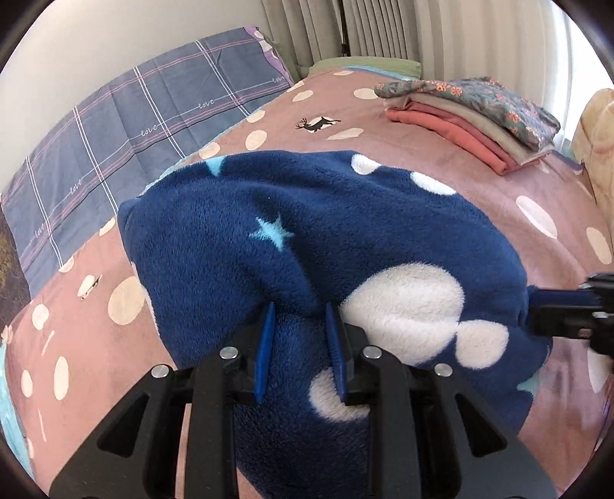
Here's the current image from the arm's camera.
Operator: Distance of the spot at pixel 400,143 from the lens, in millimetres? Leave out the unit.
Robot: 287
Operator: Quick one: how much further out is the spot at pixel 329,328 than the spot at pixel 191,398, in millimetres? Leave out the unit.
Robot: 34
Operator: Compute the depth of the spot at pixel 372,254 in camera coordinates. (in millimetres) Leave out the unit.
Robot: 110
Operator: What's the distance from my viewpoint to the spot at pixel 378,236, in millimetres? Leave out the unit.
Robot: 112
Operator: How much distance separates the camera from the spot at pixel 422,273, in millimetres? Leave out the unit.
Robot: 102
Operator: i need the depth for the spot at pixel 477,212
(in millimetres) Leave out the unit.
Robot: 112
